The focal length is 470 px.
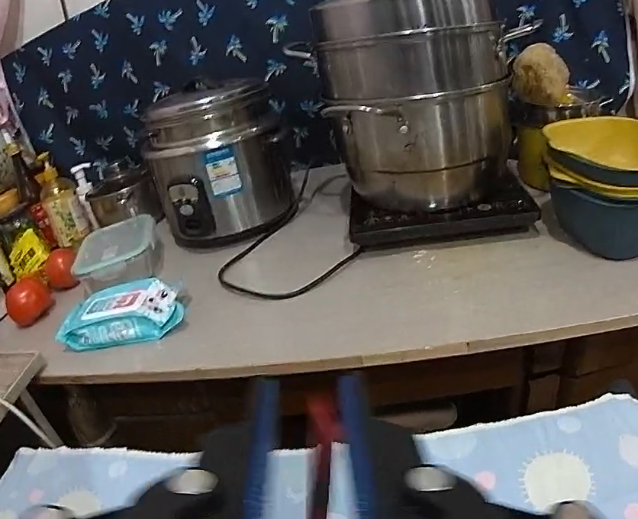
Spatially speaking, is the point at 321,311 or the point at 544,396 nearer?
the point at 321,311

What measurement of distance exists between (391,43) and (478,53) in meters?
0.119

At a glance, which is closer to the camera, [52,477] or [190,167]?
[52,477]

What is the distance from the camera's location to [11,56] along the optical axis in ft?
3.060

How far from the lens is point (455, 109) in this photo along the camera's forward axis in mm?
588

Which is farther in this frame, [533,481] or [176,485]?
[533,481]

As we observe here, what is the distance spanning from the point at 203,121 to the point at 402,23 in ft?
1.154

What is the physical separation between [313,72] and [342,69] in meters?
0.343

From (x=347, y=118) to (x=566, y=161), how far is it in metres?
0.304

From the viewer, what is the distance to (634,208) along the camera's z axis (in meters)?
0.482

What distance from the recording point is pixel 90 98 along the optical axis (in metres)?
0.994

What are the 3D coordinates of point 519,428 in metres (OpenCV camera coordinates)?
(0.188, 0.156, 0.393)

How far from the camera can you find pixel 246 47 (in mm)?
903

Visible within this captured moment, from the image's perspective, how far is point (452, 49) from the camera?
55.2cm

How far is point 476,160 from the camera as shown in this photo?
2.082 ft

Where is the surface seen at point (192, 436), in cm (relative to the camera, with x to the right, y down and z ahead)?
(-21.0, 29.6, 73.2)

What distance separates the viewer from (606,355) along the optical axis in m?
0.614
